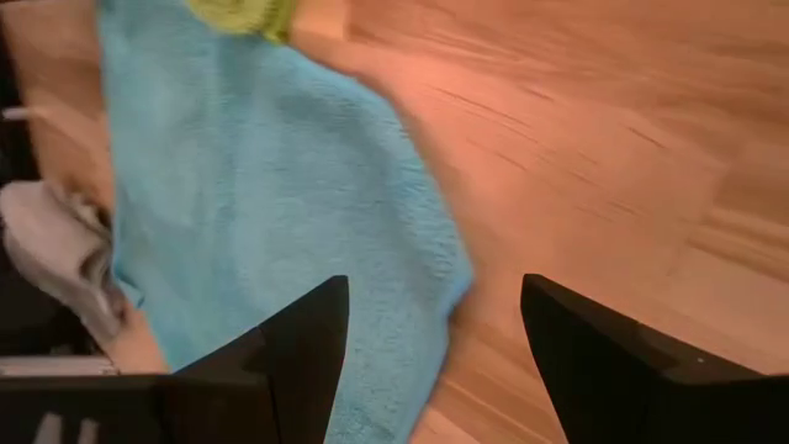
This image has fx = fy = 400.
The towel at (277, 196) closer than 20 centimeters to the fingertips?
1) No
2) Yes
2)
